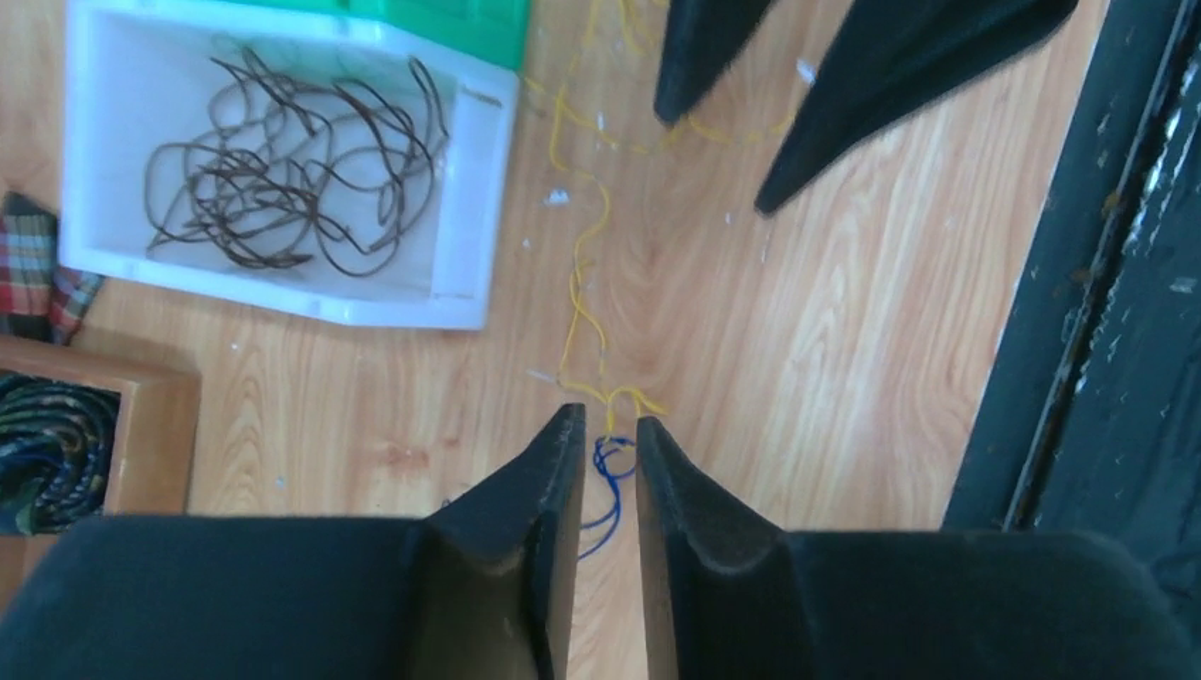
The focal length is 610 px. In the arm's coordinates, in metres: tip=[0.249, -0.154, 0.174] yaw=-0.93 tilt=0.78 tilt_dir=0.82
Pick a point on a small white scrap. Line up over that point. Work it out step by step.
Small white scrap: pixel (561, 197)
Where the gripper would land: (670, 347)
Offset right in the picture ≈ -0.057 m
Offset up in the picture ≈ 0.075 m
Picture right, in the arm's axes = (cos(yaw), sin(yaw)) = (cos(-0.93), sin(-0.93)) = (0.598, -0.802)
Picture up, in the arm's axes = (-sin(yaw), cos(yaw)) = (0.802, 0.598)
Move = offset right * picture right + offset up * picture up = -0.057 * (0.598, -0.802) + 0.075 * (0.802, 0.598) = (0.026, 0.091) m
New position = tip + move = (0.249, -0.154) + (0.026, 0.091) = (0.275, -0.063) m
Distance to move = sqrt(0.026^2 + 0.091^2) = 0.095 m
Lined up to begin with (within 0.02 m)? 0.095 >= 0.02, so no
